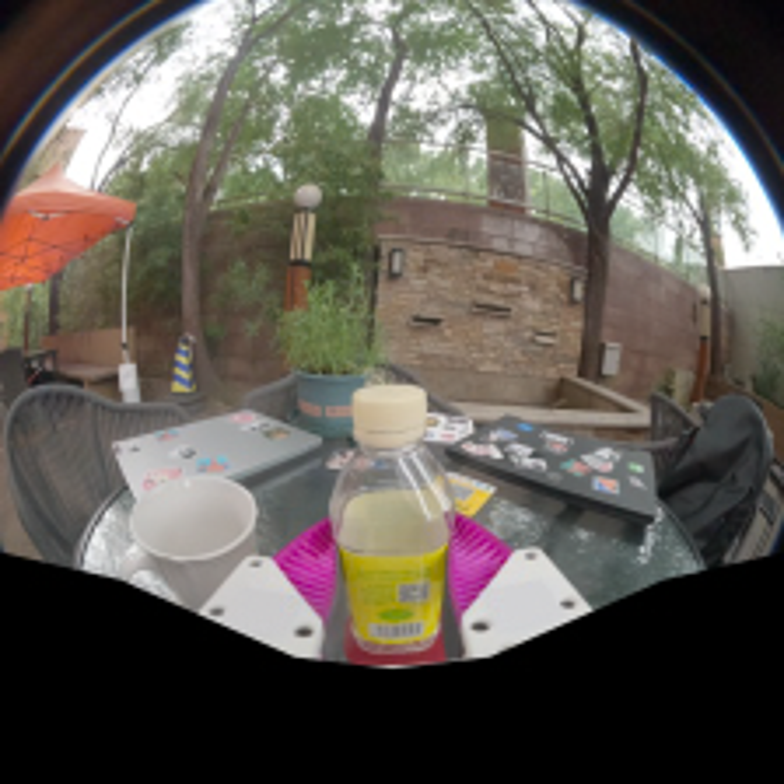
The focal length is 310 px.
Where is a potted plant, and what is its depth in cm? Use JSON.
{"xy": [330, 348], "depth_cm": 51.0}
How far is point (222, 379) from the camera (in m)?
3.28
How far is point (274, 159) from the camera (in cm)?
226.4
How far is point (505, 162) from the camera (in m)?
2.80
